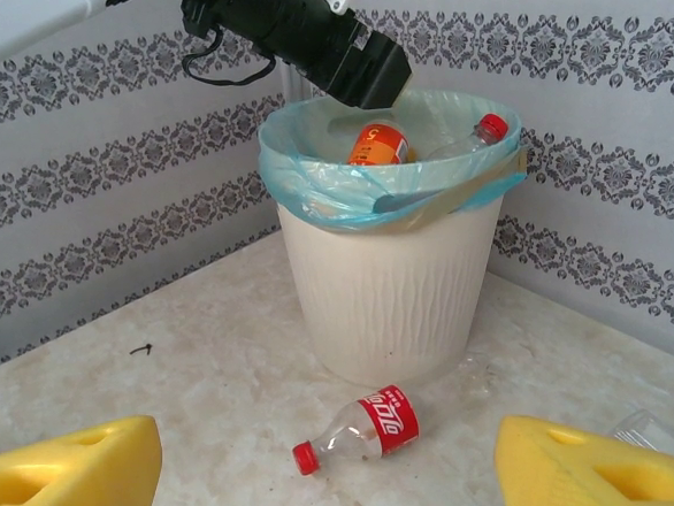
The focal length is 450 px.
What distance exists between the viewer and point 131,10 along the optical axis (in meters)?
0.648

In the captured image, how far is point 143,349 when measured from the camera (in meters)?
0.642

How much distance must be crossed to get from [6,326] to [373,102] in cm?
65.5

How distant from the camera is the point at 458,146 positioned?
51.5cm

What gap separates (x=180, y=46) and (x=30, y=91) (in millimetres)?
228

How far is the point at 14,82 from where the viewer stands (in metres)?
0.580

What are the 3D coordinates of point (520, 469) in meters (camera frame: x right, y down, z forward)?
(0.034, 0.040, 0.083)

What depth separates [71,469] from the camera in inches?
2.59

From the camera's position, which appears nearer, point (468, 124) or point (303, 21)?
point (303, 21)

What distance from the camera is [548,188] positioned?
0.624m

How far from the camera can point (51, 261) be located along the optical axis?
69.1cm

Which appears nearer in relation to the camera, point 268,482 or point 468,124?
point 268,482

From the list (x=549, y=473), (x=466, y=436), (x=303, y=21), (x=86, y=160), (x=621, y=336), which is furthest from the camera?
(x=86, y=160)

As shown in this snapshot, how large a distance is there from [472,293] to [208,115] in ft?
1.794

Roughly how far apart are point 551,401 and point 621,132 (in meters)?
0.324

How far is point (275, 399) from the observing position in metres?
0.553

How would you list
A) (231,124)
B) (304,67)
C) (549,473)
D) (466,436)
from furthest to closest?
(231,124)
(466,436)
(304,67)
(549,473)

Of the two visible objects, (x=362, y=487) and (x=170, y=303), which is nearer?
(x=362, y=487)

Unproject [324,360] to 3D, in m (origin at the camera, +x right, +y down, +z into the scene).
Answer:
(-0.016, 0.139, 0.582)

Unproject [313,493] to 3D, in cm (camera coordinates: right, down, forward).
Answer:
(-2.4, 24.5, 45.0)

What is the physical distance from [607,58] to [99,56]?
0.655m

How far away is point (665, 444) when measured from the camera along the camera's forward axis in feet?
1.434

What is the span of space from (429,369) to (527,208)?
0.286 m
